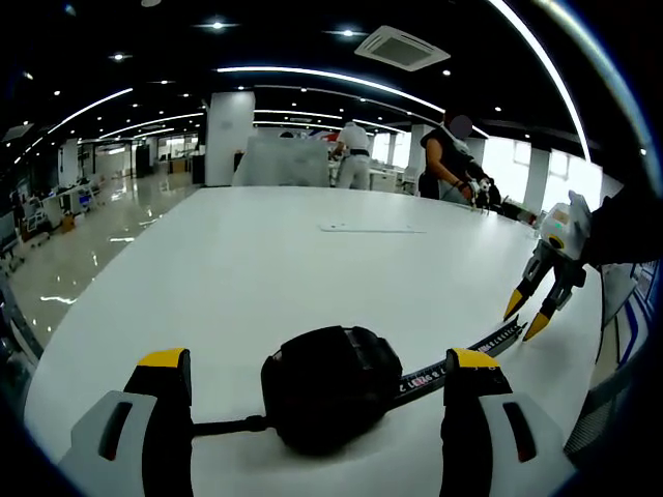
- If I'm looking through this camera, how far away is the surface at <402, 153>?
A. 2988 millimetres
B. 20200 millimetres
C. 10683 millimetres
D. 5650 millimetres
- D
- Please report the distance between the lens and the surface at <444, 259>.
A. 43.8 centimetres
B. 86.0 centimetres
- A
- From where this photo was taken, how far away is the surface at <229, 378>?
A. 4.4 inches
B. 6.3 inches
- B
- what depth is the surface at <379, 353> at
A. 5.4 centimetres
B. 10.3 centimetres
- B
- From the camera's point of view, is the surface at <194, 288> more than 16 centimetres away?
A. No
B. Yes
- B
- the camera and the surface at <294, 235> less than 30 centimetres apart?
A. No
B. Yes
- A
